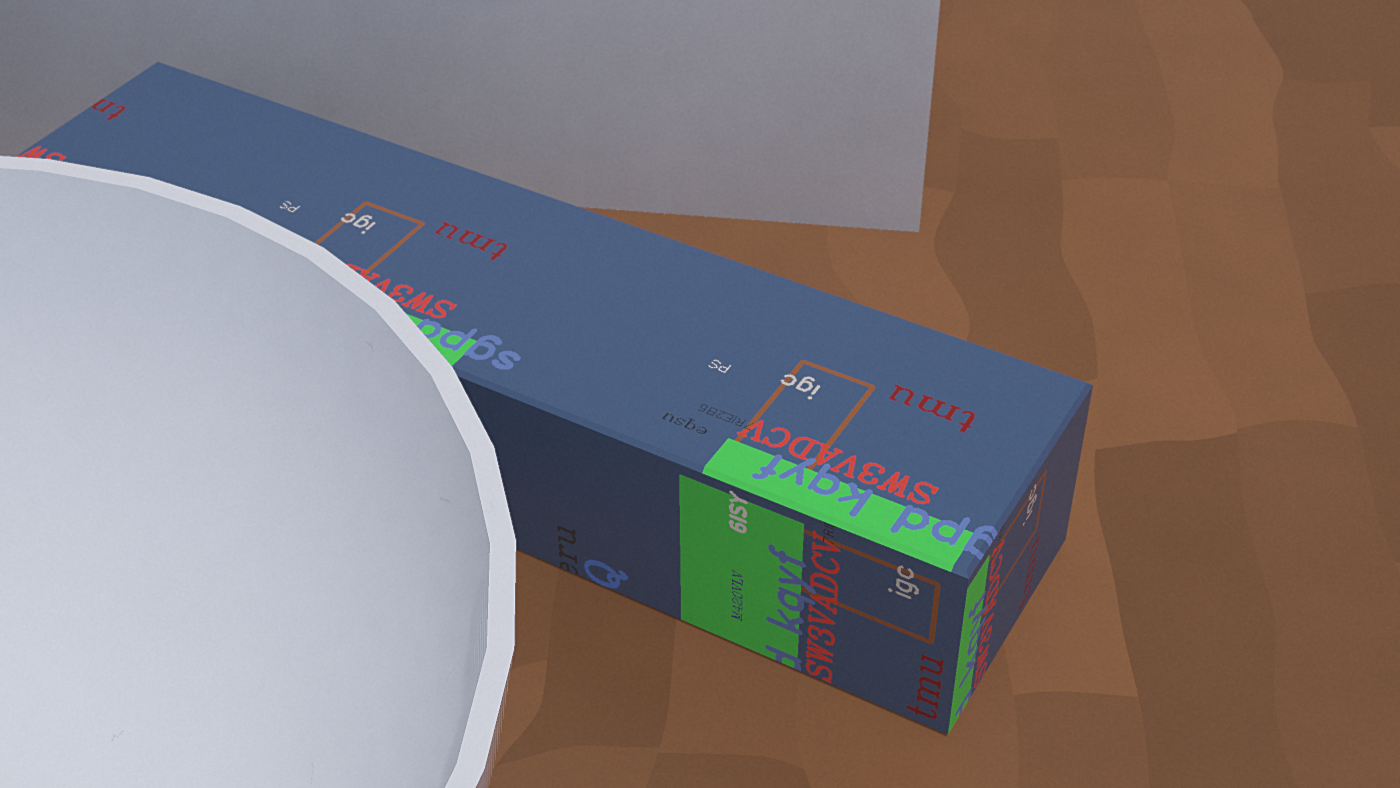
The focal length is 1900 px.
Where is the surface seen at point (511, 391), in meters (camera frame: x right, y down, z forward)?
(-0.030, 0.000, 0.302)

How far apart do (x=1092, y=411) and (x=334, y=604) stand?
0.152 m

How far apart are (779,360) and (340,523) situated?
77 mm

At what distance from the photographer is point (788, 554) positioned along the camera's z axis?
0.949ft

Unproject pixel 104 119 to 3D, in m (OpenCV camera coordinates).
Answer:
(-0.113, -0.052, 0.361)

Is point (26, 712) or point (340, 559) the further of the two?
point (26, 712)

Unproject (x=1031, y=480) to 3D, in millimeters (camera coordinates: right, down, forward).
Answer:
(50, 13, 287)

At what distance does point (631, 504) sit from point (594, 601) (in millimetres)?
24

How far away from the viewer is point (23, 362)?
29.2cm

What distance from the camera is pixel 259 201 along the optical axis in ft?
1.118

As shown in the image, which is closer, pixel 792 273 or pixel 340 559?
pixel 340 559

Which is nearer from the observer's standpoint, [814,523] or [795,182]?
[814,523]

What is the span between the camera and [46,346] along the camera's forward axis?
0.291m

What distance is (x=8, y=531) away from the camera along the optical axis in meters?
0.296

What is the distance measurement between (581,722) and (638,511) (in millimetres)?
34

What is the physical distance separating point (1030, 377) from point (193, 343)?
0.130 m

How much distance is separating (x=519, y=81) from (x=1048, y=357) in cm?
11.9

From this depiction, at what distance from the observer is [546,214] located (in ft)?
1.107

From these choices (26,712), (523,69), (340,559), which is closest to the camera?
(340,559)

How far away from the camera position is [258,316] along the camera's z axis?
0.274 meters

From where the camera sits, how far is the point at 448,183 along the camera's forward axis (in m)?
0.345

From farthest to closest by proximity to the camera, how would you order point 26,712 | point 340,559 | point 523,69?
point 523,69 > point 26,712 > point 340,559

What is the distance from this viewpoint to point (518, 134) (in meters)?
0.392
